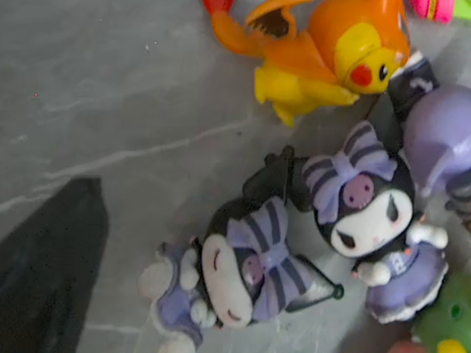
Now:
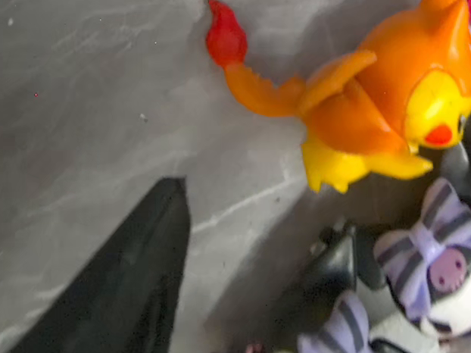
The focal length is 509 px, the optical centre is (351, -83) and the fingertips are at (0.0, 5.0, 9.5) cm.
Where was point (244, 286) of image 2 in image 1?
[201, 201]
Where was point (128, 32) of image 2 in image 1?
out of view
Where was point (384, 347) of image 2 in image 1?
[300, 260]
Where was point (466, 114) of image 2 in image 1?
[392, 71]
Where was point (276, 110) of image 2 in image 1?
[245, 49]
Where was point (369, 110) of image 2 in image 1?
[310, 46]
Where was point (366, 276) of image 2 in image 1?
[295, 194]
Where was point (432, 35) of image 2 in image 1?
out of view
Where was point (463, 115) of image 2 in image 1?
[386, 68]
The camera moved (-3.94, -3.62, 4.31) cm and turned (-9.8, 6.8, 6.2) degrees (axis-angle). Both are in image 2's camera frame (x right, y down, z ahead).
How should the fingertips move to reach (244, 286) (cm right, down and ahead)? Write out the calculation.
Match in image 1: (201, 201)
Lens distortion: small
Corrected for the turn = (201, 201) rotated by (9.8, -6.8, -6.2) degrees = (174, 121)
Shift in y = 121 − 286 = -165 px
Pixels from centre = 121 − (-83) = 204 px
Depth = (focal length × move down − pixels from centre × move ahead) / shift = (509 × (-3.62) − 204 × 4.31) / (-165) = (-1842.58 − 879.24) / (-165) = -2721.82 / (-165) = 16.5 cm
Right of the camera ≈ -3.4 cm
Down from the camera ≈ 11.2 cm
Offset = (right, down, depth) − fingertips = (-3.4, 11.2, 16.5) − (0.0, 5.0, 9.5) = (-3.4, 6.2, 7.0) cm
Between the fingers? no
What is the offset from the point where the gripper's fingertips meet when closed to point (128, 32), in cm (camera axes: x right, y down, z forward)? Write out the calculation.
Match in image 1: out of view, so can't triangulate
Depth ≈ 17.2 cm
Right of the camera ≈ -7.5 cm
Down from the camera ≈ 3.6 cm
Offset = (right, down, depth) − fingertips = (-7.5, 3.6, 17.2) − (0.0, 5.0, 9.5) = (-7.5, -1.4, 7.7) cm
Between the fingers? no
